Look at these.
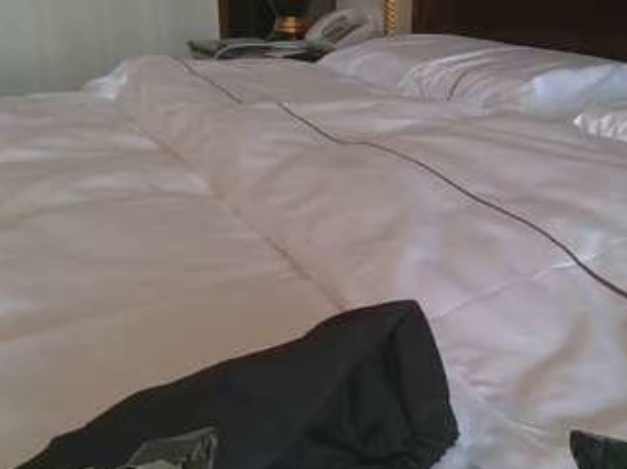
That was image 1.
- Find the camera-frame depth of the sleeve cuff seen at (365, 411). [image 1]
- ~435 millimeters.
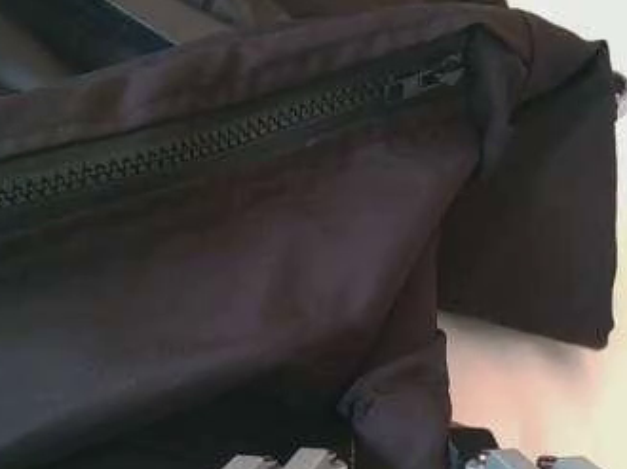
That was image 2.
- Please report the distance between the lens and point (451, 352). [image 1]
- ~542 millimeters.
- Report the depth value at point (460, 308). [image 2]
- ~269 millimeters.
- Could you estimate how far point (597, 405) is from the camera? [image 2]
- ~266 millimeters.
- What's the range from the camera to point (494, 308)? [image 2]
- ~268 millimeters.
